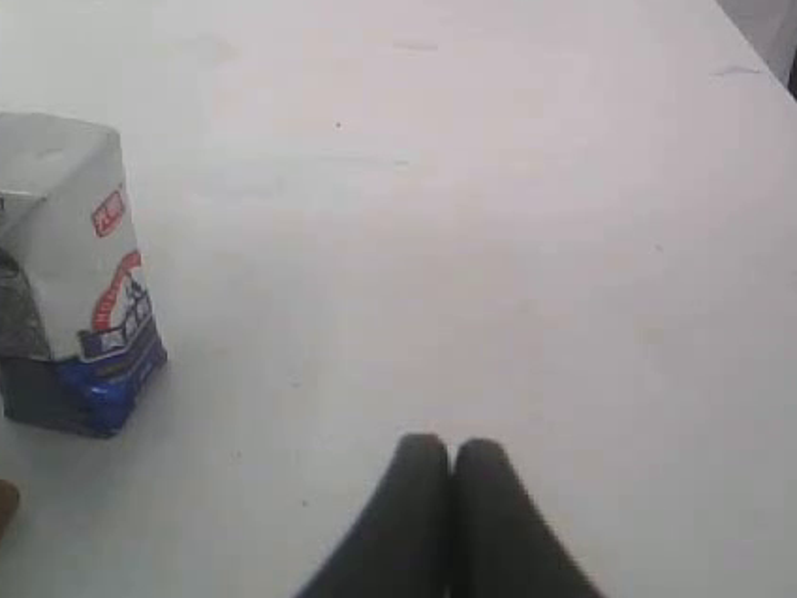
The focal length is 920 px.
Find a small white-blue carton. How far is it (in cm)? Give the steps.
Location: (53, 271)
Edge pixels: (11, 113), (80, 435)
Size in pixels = sqrt((80 - 11)^2 + (435 - 113)^2) = 329 px
Actual size ≈ 11.5 cm
Distance = focal length * actual size / size in pixels = 920 * 11.5 / 329 = 32.2 cm
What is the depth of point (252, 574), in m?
0.293
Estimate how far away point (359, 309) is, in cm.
40.0
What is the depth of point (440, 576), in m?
0.089
